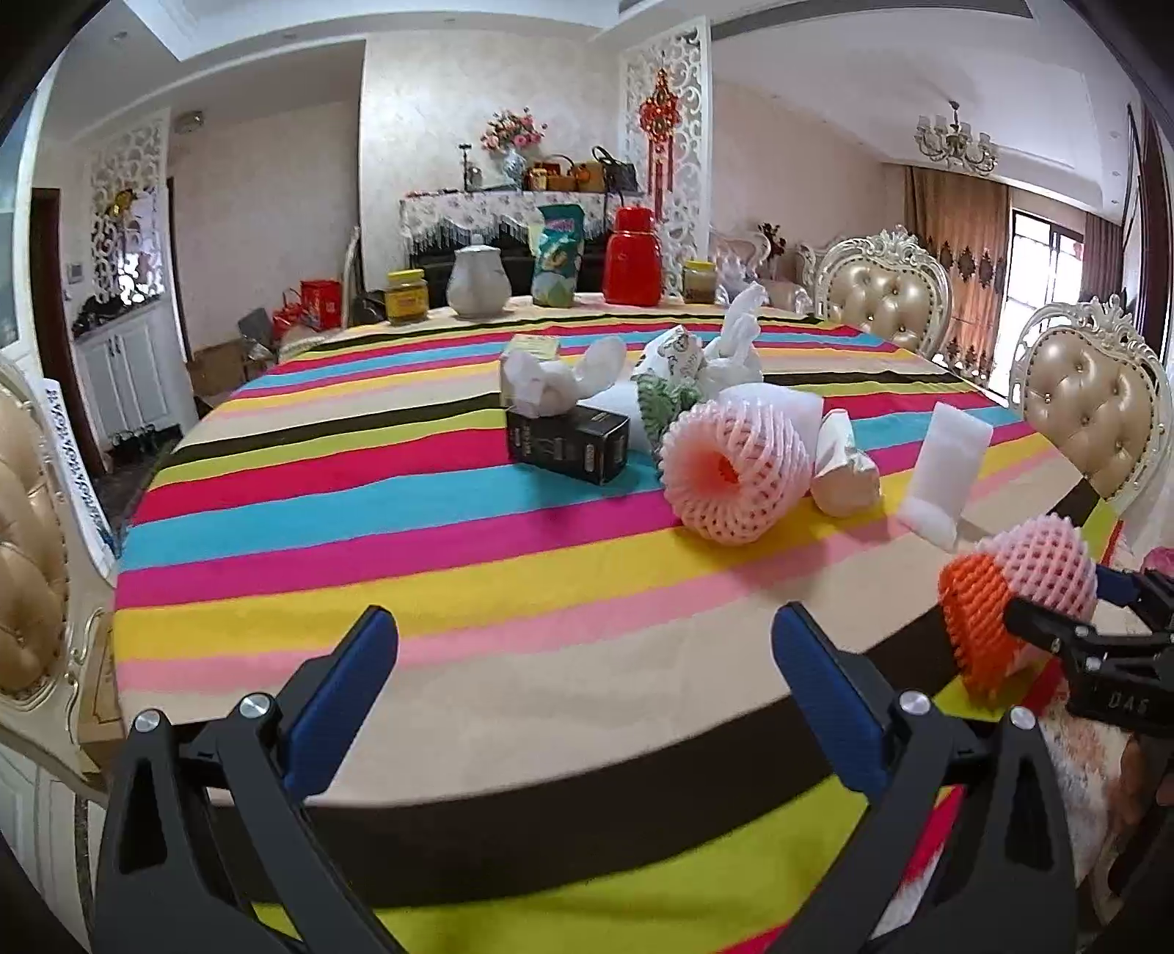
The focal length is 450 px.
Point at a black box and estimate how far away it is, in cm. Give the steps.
Position in the image: (585, 442)
Edges: (506, 426), (627, 453)
Apparent size = √((627 − 506)² + (453 − 426)²) = 124 px
True size ≈ 9.0 cm
Depth = focal length × true size / apparent size = 450 × 9.0 / 124 = 32.7 cm
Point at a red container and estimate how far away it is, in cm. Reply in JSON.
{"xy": [633, 249], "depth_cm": 90.9}
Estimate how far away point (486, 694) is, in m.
0.167
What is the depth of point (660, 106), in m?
2.100
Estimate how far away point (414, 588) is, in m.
0.218
